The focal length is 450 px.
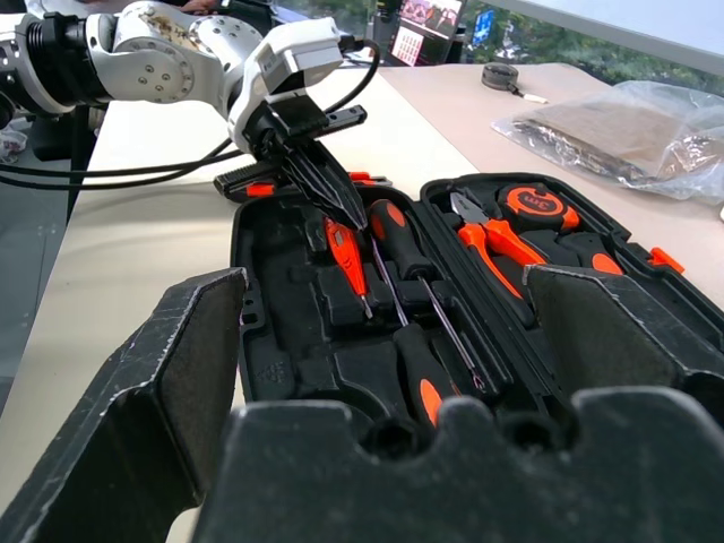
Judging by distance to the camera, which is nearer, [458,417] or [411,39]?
[458,417]

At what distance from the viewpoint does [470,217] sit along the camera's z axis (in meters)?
0.343

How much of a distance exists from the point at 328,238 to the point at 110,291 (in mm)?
149

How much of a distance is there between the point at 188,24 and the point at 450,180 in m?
0.232

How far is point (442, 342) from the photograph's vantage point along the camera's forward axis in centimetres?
25.6

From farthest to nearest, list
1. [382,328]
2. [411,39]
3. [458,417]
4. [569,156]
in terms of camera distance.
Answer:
[411,39], [569,156], [382,328], [458,417]

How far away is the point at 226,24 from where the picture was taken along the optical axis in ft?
1.072

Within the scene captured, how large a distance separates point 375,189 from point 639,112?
40.7 cm

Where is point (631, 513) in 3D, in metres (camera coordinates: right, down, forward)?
(0.024, 0.022, 0.039)

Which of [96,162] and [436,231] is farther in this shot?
[96,162]

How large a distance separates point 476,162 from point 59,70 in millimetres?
377

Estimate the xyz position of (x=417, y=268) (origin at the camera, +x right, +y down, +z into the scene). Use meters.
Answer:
(0.038, 0.001, 0.292)

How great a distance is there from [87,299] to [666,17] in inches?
38.68

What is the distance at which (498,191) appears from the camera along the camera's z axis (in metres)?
0.380

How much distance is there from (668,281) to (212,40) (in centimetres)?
35.4

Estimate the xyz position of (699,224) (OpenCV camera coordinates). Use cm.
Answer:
(31.6, -3.9, 41.5)

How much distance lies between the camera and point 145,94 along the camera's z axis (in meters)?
0.321

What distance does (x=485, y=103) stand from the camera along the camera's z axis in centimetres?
63.4

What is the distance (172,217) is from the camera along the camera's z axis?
360 mm

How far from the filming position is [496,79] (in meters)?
0.686

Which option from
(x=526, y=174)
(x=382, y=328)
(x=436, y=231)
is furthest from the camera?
(x=526, y=174)

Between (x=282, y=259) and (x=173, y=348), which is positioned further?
(x=282, y=259)

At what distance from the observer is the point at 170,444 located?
0.061 meters
